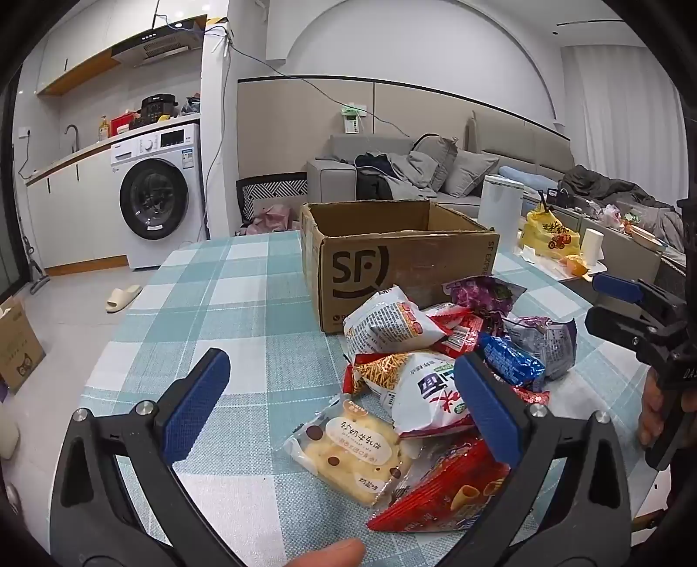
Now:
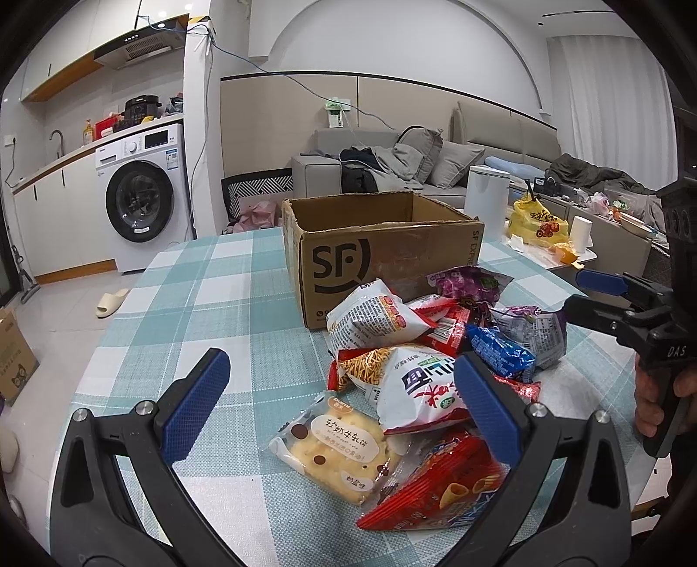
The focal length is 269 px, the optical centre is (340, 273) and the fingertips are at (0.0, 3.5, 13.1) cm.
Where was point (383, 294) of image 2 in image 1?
[400, 300]
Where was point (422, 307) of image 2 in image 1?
[438, 314]
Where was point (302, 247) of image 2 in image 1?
[322, 252]
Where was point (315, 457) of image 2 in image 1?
[329, 458]
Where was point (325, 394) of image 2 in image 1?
[340, 397]
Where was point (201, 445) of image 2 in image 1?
[213, 443]
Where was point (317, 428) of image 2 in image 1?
[331, 430]
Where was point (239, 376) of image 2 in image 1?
[254, 376]
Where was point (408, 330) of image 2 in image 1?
[424, 337]
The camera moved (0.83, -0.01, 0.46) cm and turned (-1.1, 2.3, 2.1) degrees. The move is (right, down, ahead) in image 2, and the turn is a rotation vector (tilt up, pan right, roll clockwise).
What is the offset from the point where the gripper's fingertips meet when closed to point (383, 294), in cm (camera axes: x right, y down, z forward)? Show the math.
Match in image 1: (400, 300)
Lens distortion: small
Corrected for the turn = (400, 300) rotated by (1.1, -2.3, -2.1) degrees = (390, 293)
Parallax in x = 390 - 383 = 7 px, too small to triangulate
Depth ~ 24.9 cm
Right of the camera = (x - centre x) * depth / focal length = (383 - 340) * 24.9 / 269 = 4.0 cm
Down from the camera = (y - centre y) * depth / focal length = (294 - 273) * 24.9 / 269 = 1.9 cm
From the fingertips = (right, down, depth) - fingertips = (4.0, 1.9, 24.9) - (0.0, 3.5, 13.1) = (4.0, -1.6, 11.8) cm
Between the fingers? no
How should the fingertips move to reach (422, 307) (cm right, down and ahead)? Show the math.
Match in image 1: (438, 314)
Lens distortion: small
Corrected for the turn = (438, 314) rotated by (1.1, -2.3, -2.1) degrees = (427, 305)
Parallax in x = 427 - 422 = 5 px, too small to triangulate
Depth ~ 26.5 cm
Right of the camera ~ 8.4 cm
Down from the camera ~ 3.4 cm
From the fingertips = (right, down, depth) - fingertips = (8.4, 3.4, 26.5) - (0.0, 3.5, 13.1) = (8.4, -0.1, 13.4) cm
Between the fingers? no
